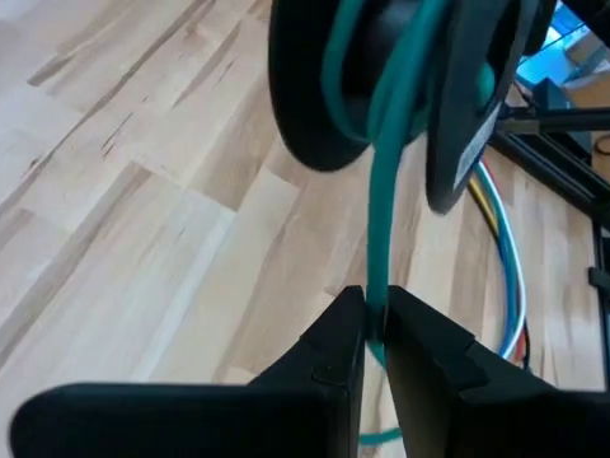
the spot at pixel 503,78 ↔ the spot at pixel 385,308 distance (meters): 0.059
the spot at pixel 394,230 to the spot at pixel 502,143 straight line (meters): 0.239
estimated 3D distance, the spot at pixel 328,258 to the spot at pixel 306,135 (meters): 0.267
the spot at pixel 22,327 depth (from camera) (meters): 0.246
